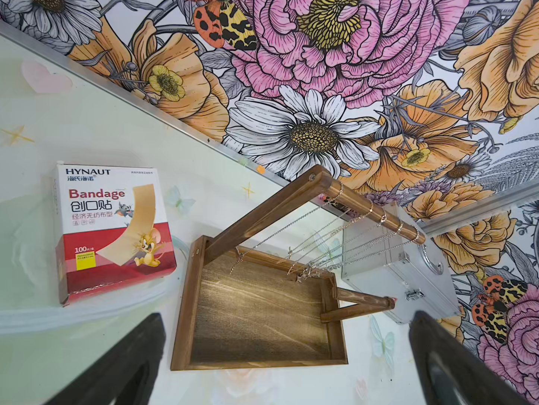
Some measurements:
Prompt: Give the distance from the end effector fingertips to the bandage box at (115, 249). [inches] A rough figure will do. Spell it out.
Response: ten inches

